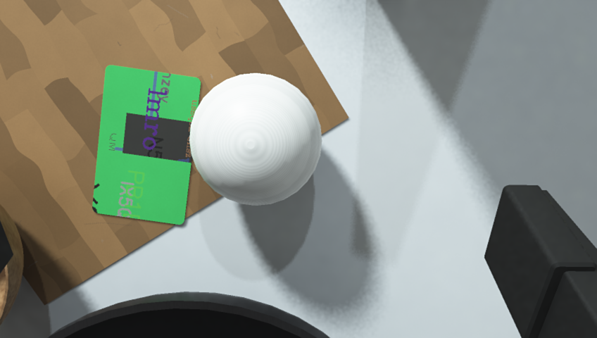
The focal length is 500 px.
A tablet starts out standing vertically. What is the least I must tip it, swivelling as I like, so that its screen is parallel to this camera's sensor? Around 83 deg
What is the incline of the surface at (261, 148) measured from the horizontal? Around 9 deg
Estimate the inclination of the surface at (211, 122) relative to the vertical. Around 53 deg
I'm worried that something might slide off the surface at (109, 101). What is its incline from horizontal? Around 0 deg
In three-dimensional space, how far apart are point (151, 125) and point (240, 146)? Around 88 mm
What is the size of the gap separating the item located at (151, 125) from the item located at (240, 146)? Around 17 mm
